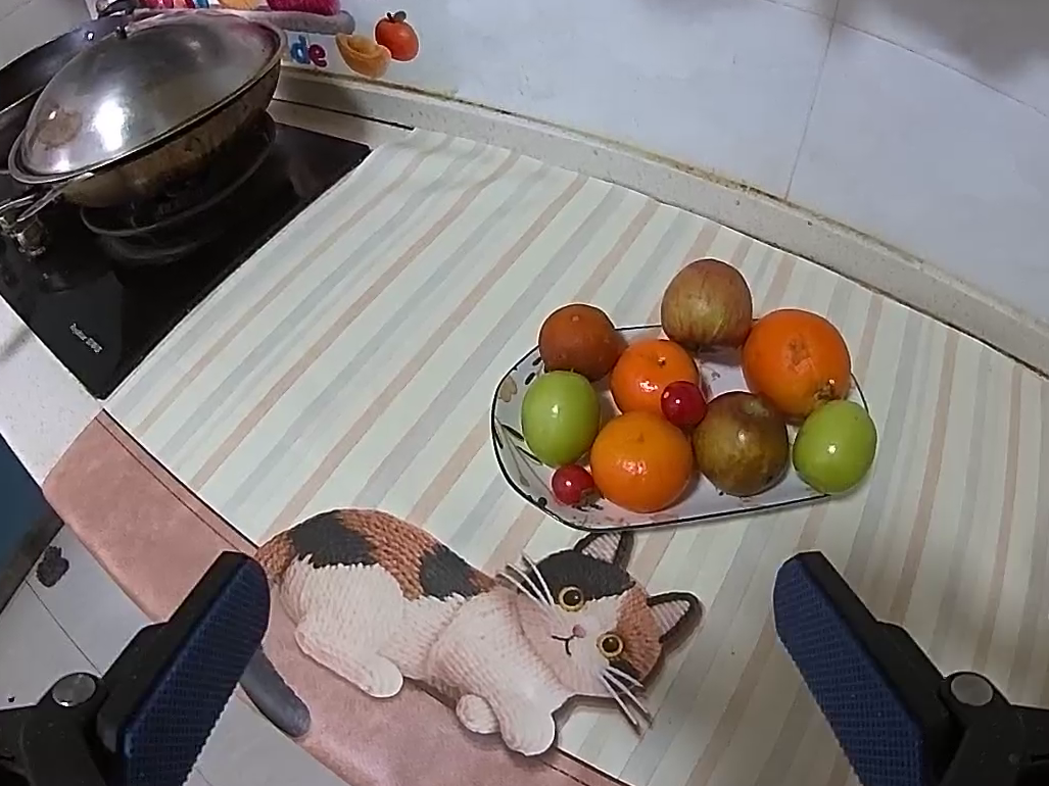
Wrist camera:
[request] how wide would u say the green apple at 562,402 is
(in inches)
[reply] 1.9 inches
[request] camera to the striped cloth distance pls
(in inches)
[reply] 19.2 inches
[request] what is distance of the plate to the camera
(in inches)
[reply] 16.0 inches
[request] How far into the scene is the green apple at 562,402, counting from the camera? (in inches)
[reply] 15.6 inches
